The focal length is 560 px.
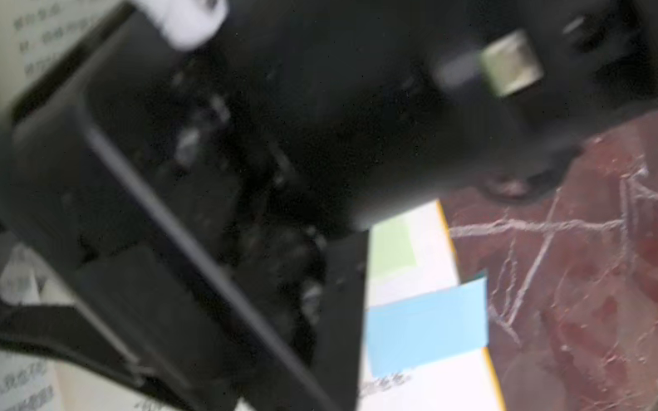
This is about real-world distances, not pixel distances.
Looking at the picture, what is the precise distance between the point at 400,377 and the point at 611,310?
6.87 inches

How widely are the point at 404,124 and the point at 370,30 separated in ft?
0.046

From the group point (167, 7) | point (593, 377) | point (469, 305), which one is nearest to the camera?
point (167, 7)

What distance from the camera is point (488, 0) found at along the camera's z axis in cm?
7.4

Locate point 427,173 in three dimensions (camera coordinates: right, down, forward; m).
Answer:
(0.015, -0.005, 0.090)

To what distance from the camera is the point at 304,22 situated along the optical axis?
8.3 cm

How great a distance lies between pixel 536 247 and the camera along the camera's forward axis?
0.963ft

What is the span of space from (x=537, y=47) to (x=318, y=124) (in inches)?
1.28

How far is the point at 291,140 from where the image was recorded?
0.295 ft

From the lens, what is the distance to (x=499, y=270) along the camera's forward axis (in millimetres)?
281

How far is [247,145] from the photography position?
9.2cm

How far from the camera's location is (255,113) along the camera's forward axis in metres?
0.089

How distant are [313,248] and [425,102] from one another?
0.033 meters

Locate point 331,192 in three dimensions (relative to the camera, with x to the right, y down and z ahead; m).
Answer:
(0.000, -0.002, 0.094)

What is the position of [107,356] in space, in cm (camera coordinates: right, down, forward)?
(-4.8, 3.0, 11.9)

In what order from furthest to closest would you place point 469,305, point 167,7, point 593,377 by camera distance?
1. point 593,377
2. point 469,305
3. point 167,7

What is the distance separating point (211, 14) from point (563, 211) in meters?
0.262

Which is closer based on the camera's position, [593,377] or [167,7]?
[167,7]

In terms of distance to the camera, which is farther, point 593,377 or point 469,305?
point 593,377

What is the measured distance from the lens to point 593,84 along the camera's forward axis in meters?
0.079

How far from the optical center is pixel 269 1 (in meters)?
0.085

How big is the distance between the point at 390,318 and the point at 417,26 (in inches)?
4.69
